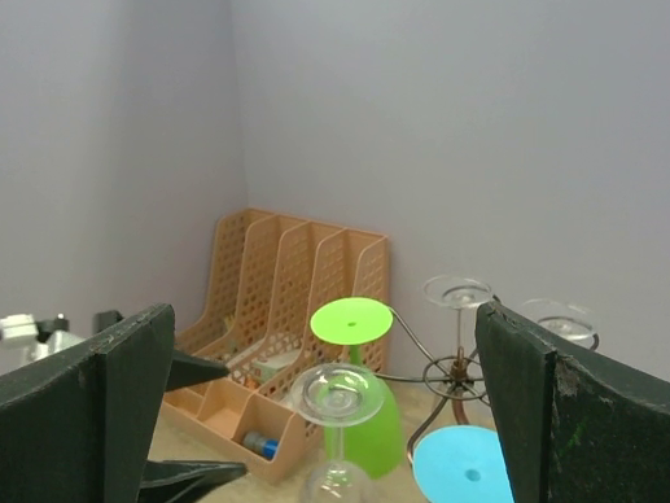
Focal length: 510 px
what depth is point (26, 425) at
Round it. 8 centimetres
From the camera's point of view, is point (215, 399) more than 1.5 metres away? no
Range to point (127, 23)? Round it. 75 centimetres
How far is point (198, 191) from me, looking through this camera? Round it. 93 centimetres
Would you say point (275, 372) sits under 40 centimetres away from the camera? no
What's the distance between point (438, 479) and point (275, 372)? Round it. 58 centimetres
